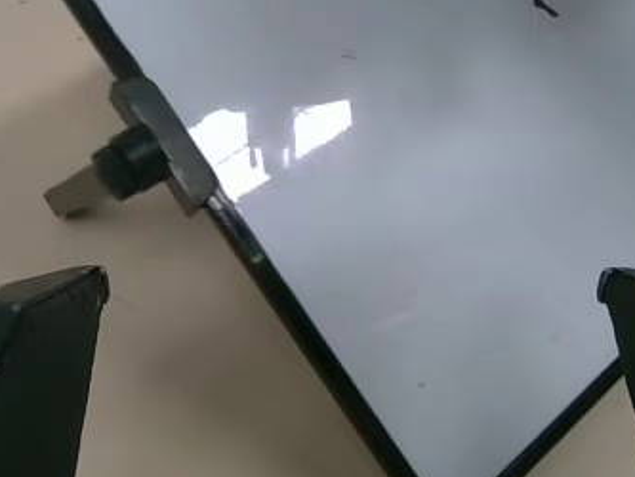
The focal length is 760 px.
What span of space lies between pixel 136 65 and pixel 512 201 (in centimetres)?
9.8

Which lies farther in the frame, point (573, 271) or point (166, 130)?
point (573, 271)

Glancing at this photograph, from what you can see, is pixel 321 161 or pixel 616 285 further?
pixel 321 161

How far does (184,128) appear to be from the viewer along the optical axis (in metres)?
0.17

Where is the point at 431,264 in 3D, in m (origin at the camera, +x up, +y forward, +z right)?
(-0.006, 0.182, 0.027)

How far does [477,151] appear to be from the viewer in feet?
0.64

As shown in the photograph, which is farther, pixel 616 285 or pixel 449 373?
pixel 449 373

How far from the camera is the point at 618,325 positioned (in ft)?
0.35

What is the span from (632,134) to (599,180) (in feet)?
0.07

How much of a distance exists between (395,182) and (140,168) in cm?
6.1

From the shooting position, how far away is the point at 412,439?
17.1 centimetres

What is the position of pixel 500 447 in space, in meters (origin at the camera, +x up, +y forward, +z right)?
(-0.049, 0.178, 0.043)

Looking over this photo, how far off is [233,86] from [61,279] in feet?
0.30

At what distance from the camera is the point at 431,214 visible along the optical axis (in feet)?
0.61

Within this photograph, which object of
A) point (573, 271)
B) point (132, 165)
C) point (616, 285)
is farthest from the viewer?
point (573, 271)

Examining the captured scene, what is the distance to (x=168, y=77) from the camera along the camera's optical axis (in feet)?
0.56

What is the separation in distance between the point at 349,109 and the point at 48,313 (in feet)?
0.38

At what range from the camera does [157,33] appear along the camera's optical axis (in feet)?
0.56

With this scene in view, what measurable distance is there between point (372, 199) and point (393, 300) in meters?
0.03

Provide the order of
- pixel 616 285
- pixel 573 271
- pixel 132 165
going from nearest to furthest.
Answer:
pixel 616 285 < pixel 132 165 < pixel 573 271

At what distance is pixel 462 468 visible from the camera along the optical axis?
17.3 centimetres

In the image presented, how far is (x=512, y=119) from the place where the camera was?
0.20 m

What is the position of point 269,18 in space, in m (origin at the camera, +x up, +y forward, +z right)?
(0.053, 0.182, -0.012)
